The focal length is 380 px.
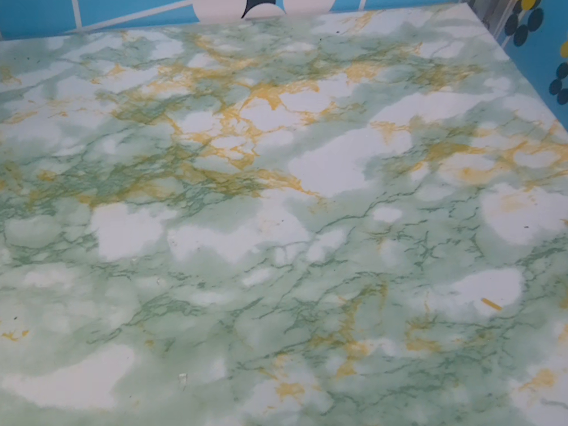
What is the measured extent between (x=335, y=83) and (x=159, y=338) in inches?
9.10

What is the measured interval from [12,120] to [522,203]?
361 millimetres

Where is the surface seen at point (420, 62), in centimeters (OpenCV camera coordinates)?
(10.8, -11.4, 34.4)

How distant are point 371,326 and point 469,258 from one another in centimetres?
7.3

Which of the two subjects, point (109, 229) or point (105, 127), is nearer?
point (109, 229)

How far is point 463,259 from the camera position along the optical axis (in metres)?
0.231

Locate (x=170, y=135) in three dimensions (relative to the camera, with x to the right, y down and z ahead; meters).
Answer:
(-0.083, -0.053, 0.276)

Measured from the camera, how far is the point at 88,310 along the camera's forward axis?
0.192m

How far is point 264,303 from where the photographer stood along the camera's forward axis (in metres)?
0.204

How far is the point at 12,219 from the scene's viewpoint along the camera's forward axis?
0.730 feet

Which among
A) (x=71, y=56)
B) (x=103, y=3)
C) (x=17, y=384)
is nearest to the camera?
(x=17, y=384)

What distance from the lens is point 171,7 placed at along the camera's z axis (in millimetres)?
393

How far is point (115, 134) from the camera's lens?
0.274m

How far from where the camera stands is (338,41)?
0.359 metres

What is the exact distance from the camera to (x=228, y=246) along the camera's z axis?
0.224 metres

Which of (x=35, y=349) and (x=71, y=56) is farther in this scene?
(x=71, y=56)

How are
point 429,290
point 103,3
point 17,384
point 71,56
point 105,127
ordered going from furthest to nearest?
point 103,3
point 71,56
point 105,127
point 429,290
point 17,384

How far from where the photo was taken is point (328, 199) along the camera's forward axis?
0.251m

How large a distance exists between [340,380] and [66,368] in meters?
0.136

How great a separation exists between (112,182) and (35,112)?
0.343 feet

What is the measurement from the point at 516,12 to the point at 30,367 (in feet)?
1.640

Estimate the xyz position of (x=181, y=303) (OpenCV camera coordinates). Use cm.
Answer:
(-5.6, 4.7, 19.9)

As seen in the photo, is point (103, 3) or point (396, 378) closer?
point (396, 378)
